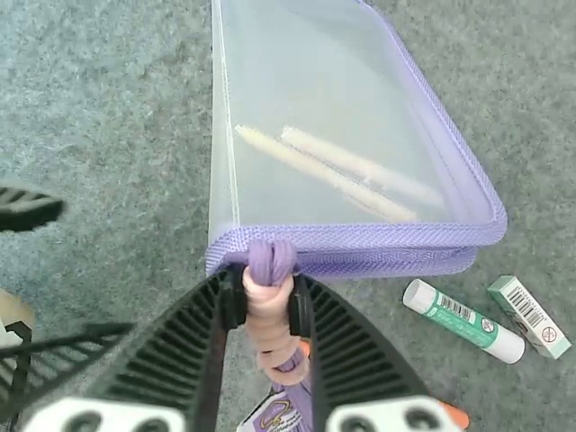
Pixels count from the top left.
1. When you look at this picture and think about how far things are from the camera, which would you say is nearer, point (516, 199) or point (389, 349)?
point (389, 349)
2. Quick one: depth of point (247, 417)? In millimetres, please. Leave out the unit.
264
3. Tell me how far into the scene the glue stick at pixel (459, 319) sits, measured from the camera. In millimetres, please. Leave out the unit.
261
4. Which is nearest the camera out of point (115, 418) and point (520, 46)?
point (115, 418)
5. Is point (479, 294) more distant from the camera than 500mm? Write 1 for yes and 0 for no.
0
6. How much distance separates the camera from point (136, 355)? In millimetres, please. Leave out the unit.
89
7. How far does the glue stick at pixel (459, 319) sit from point (520, 46)? In millimetres, please. Leave out the unit.
207
